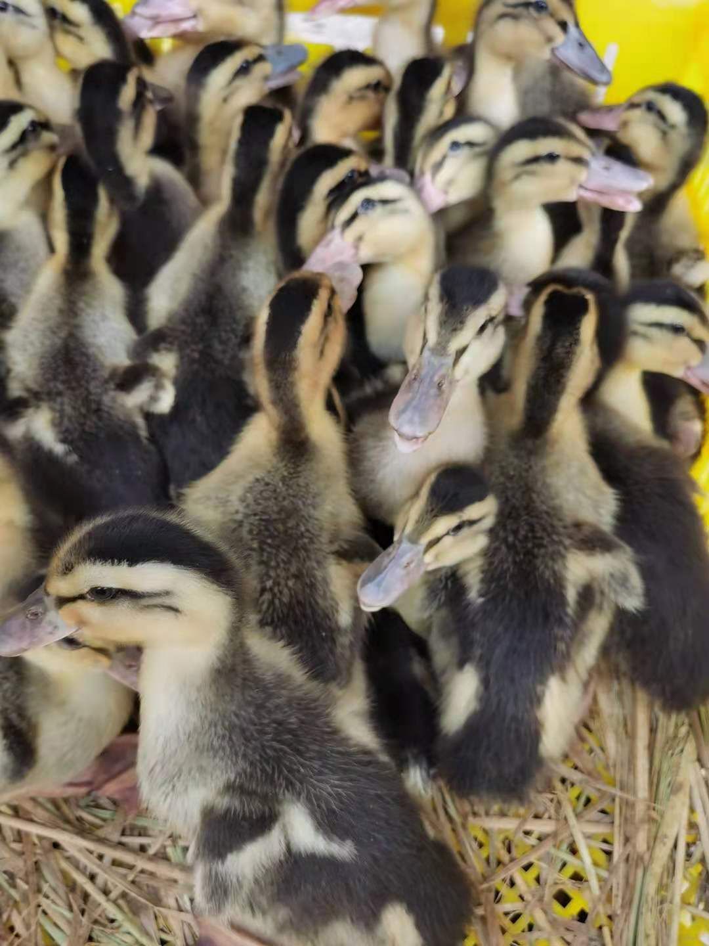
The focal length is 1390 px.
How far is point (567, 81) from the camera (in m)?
0.56
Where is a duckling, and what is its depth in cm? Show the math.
Position in the image: (518, 565)
Endpoints: (484, 793), (552, 278)
Apparent size = sqrt((552 - 484)^2 + (793 - 278)^2) = 519 px
Actual size: about 16.0 cm
Depth = focal length * actual size / apparent size = 1390 * 16.0 / 519 = 42.9 cm
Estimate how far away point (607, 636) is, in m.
0.45
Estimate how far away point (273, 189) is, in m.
0.50
